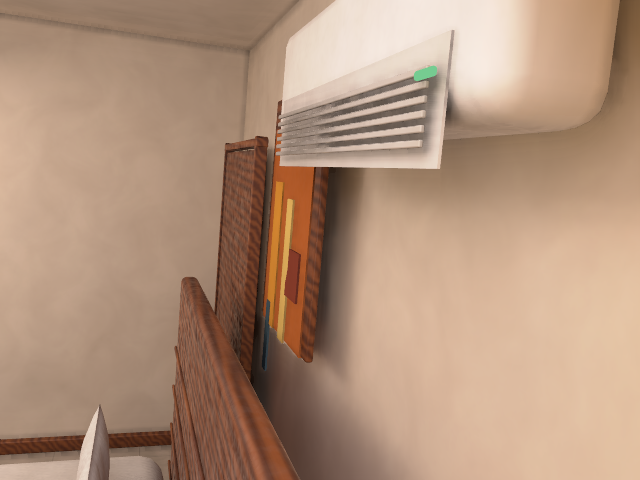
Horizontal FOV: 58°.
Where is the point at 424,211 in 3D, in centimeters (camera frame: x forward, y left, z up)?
(147.6, -26.9, 7.3)

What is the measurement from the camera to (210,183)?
405.3 cm

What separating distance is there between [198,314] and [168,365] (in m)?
1.982

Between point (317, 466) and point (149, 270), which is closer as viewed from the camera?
point (317, 466)

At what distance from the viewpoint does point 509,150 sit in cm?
115.0

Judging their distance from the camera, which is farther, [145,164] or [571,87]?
[145,164]

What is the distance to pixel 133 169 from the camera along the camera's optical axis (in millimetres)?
3888

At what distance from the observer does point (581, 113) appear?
802mm

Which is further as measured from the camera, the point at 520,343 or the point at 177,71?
the point at 177,71

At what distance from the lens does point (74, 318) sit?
12.777ft

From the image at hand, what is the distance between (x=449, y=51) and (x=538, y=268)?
44.6 cm

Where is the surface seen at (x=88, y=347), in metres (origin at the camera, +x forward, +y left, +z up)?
(3.946, 1.590, -0.739)

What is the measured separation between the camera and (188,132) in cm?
396.5

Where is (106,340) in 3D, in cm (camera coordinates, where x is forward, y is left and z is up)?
(397.5, 147.8, -69.6)

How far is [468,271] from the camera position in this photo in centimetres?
127.0

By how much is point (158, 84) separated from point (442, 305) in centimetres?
309.7

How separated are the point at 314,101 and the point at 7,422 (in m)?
3.536

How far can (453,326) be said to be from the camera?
1.317m

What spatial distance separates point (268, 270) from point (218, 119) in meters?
1.858

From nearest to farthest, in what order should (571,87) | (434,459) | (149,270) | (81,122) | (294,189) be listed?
(571,87) → (434,459) → (294,189) → (81,122) → (149,270)

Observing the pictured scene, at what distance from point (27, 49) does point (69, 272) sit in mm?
1444

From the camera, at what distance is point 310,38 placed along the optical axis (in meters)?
1.548

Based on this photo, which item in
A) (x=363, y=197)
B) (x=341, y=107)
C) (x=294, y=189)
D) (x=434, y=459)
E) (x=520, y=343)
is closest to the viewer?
(x=520, y=343)
